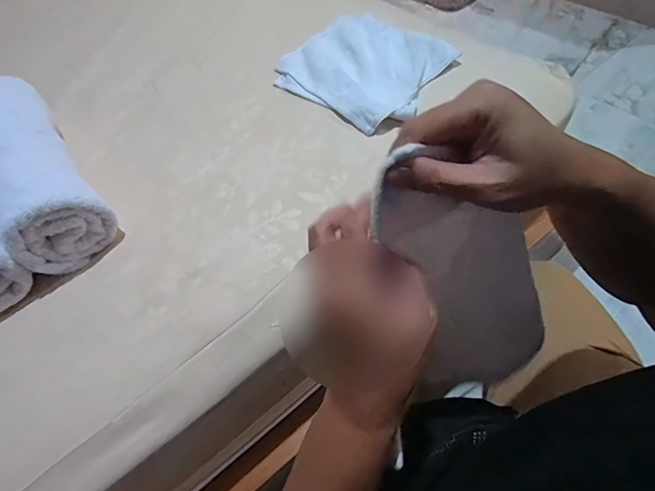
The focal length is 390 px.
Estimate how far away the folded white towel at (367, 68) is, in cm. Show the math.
Endpoints: (293, 51), (413, 117)
Physical size ≈ 22.1 cm
Size in pixels = √((413 - 293)² + (117 - 51)²) = 137 px
Depth = focal length · physical size / size in pixels = 390 · 22.1 / 137 = 62.9 cm
